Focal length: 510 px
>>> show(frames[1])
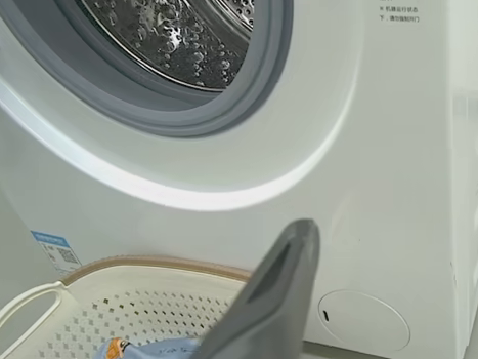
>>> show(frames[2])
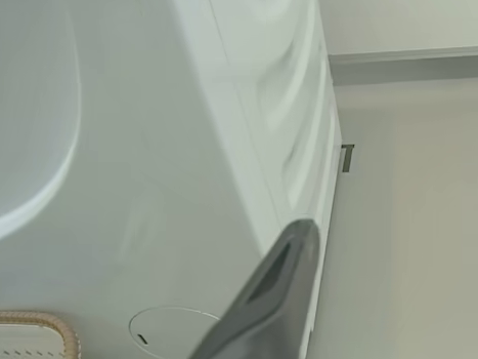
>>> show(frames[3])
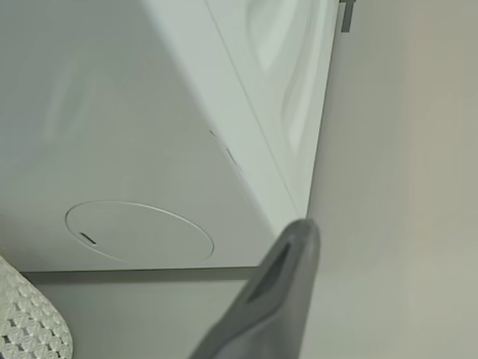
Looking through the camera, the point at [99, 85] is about 29.4 cm away.
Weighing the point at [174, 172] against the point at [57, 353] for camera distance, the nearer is the point at [174, 172].
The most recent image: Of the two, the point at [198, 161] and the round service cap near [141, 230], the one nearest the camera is the point at [198, 161].
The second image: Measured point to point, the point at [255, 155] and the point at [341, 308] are 27.7 cm apart.
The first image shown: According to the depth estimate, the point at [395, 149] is 38.5 cm from the camera.
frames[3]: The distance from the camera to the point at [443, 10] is 64.0 cm.
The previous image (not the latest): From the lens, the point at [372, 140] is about 86.9 cm away.
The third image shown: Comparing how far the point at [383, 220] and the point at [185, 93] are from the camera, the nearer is the point at [185, 93].
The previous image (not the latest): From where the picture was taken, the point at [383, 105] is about 95.1 cm away.
